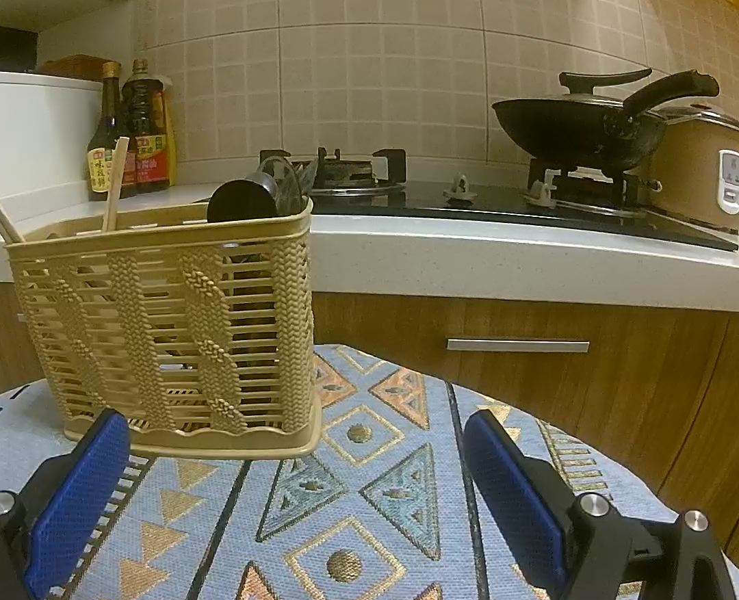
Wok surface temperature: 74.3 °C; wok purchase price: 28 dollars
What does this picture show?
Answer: A gripper's two blue-padded jaws are over a patterned cloth with a tan woven-style plastic basket on it, in front of a kitchen counter with a stove and a black wok.
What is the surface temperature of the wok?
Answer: 74.3 °C
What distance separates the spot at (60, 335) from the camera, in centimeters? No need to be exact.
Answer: 20
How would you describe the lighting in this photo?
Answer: Dim, warm indoor light
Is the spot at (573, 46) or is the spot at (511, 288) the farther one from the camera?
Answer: spot at (573, 46)
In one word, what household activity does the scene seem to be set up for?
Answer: Unclear
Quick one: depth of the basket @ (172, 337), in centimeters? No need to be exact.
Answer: 20
